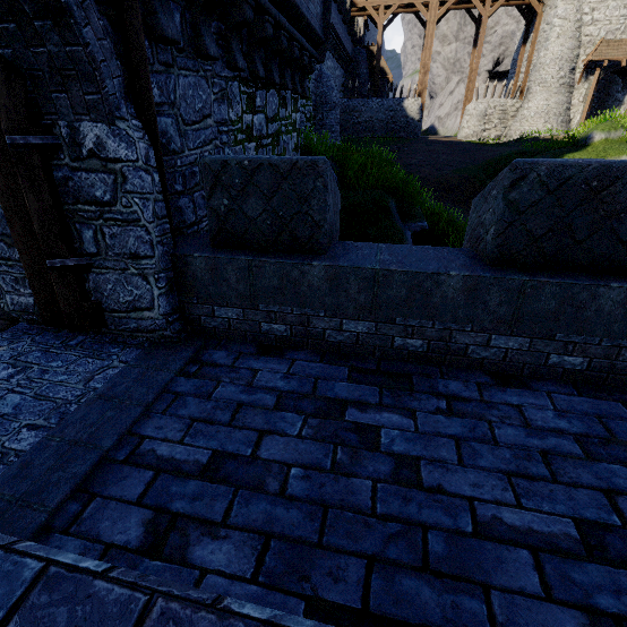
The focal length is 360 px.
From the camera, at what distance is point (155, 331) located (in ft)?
13.6

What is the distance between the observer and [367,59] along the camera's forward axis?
4075 cm

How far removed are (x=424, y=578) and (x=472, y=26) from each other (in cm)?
7281

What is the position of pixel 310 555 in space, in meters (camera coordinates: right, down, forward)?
(-0.02, 1.45, 2.15)

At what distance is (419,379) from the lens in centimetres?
375

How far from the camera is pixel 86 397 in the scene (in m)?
3.30

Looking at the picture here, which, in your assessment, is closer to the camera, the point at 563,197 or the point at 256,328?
the point at 563,197

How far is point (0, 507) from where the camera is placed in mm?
2284

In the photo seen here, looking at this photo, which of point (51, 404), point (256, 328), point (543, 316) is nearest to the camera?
point (51, 404)

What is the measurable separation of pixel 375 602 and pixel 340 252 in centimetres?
309

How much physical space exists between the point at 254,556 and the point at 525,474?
2038 millimetres

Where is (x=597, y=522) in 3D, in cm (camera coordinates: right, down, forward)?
(185, 137, 245)

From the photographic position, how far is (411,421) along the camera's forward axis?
321 cm

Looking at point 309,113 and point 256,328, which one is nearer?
point 256,328

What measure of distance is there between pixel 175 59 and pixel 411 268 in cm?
359

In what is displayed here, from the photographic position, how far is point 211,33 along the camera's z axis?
15.2 ft

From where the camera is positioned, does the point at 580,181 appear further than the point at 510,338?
No

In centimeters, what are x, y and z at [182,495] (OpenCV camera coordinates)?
(-92, 127, 246)

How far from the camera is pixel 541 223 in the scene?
3475 millimetres

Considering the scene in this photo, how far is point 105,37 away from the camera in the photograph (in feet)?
9.76

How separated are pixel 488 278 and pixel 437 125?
68.4m

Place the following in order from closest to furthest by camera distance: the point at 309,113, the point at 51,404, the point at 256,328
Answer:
the point at 51,404 < the point at 256,328 < the point at 309,113

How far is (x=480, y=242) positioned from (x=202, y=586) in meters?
3.91
